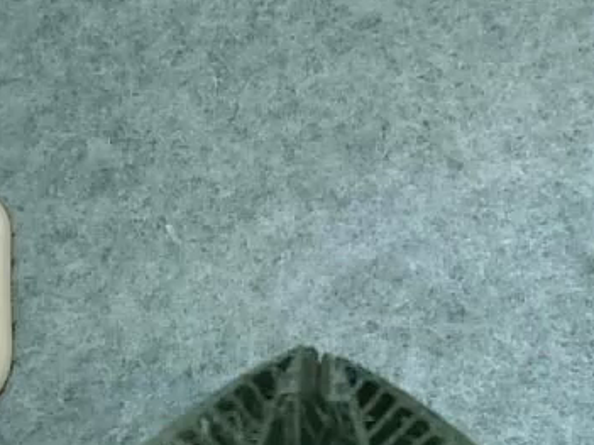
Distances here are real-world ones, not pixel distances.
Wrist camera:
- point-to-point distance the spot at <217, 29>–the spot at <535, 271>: 12.7 cm.
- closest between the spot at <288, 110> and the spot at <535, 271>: The spot at <535, 271>.
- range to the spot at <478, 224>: 20.6 cm.
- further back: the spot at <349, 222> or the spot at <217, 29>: The spot at <217, 29>.
